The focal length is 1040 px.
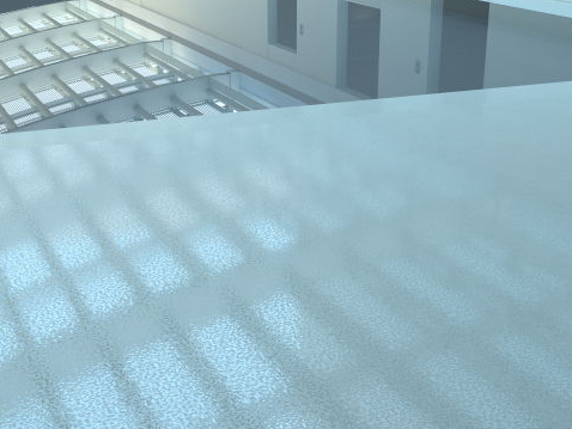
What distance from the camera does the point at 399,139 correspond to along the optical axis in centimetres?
585

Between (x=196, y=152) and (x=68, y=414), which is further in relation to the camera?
(x=196, y=152)

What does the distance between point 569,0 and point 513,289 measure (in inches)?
352

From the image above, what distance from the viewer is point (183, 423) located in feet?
9.10

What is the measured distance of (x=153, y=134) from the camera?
6087 mm

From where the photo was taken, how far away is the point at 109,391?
9.69ft

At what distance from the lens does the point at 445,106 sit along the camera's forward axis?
6652 mm

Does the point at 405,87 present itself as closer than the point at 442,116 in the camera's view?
No

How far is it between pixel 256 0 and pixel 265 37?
2977 mm

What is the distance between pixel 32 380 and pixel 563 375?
156 cm

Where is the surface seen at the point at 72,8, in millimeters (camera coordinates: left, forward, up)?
(2429, 12065, 2317)

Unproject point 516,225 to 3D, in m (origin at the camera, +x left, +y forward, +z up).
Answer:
(-0.96, 4.40, -0.05)

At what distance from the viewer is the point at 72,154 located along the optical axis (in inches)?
219

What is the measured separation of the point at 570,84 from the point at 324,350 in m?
4.88

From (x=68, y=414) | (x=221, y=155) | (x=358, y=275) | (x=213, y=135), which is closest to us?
(x=68, y=414)

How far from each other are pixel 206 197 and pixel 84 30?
6.07 m

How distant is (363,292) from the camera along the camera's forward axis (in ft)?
12.1

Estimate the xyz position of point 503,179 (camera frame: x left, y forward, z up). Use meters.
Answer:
(-1.03, 5.07, 0.16)

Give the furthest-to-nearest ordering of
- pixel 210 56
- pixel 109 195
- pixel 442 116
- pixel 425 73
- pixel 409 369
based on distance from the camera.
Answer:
pixel 210 56 > pixel 425 73 > pixel 442 116 > pixel 109 195 > pixel 409 369

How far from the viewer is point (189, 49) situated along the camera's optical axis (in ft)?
30.2

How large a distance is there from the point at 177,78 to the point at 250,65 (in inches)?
29.6

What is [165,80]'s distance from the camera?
25.7ft

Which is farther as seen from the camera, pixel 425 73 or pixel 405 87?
pixel 425 73
